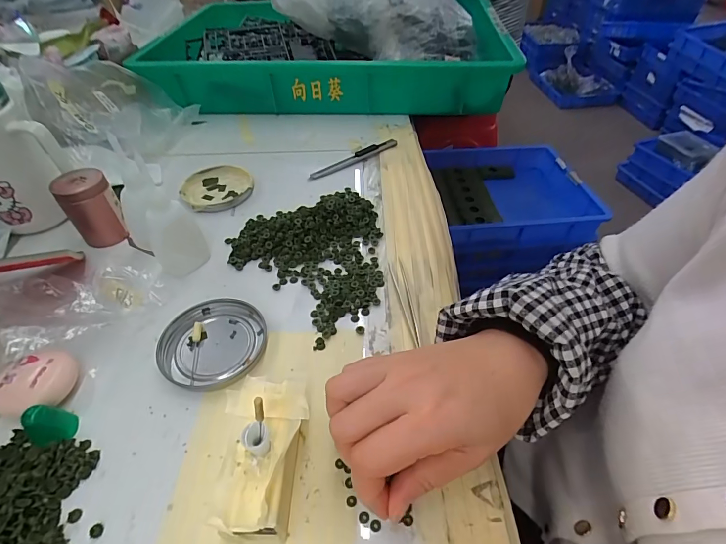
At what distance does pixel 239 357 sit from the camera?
295mm

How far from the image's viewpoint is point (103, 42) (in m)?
0.545

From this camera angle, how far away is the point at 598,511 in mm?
268

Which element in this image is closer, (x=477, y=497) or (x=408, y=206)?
(x=477, y=497)

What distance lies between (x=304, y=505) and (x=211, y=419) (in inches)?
3.37

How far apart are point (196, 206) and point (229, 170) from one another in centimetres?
7.1

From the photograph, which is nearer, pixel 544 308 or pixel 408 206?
pixel 544 308

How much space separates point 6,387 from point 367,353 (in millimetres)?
245

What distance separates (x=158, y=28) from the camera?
0.806 meters

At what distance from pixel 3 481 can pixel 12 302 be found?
134 mm

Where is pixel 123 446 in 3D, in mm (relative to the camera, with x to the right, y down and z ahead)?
(-156, 114, 253)

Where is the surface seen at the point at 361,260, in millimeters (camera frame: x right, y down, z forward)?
(-2, -11, 366)

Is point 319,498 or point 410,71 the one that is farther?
point 410,71

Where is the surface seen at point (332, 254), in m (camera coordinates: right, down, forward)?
(-0.029, -0.017, 0.373)

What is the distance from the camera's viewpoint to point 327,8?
0.551 metres

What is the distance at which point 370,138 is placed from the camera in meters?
0.532

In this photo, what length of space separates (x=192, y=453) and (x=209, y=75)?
507 mm

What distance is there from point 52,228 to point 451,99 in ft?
1.665

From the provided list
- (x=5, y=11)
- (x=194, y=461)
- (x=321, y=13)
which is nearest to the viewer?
(x=194, y=461)

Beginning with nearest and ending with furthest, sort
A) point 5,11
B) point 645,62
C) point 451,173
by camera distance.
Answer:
1. point 5,11
2. point 451,173
3. point 645,62

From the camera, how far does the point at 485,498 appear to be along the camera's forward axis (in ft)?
0.748

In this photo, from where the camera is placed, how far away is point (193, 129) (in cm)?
56.3

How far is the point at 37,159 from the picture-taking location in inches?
14.20
